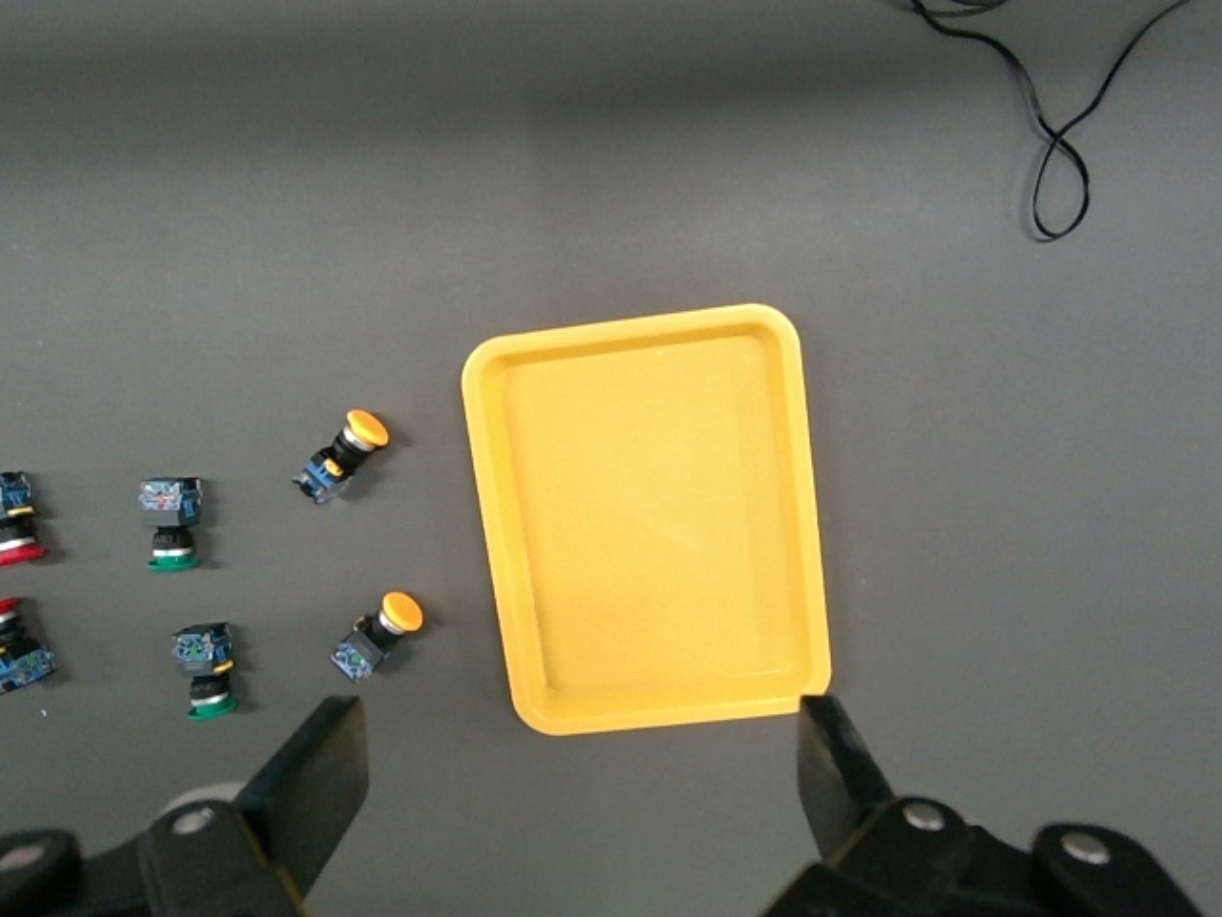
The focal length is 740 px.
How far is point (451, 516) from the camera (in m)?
0.63
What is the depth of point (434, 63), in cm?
58.0
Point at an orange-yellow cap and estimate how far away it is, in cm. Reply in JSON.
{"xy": [401, 606], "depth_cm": 63.1}
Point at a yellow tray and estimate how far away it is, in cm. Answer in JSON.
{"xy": [642, 444], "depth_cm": 61.1}
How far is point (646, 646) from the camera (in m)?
0.63
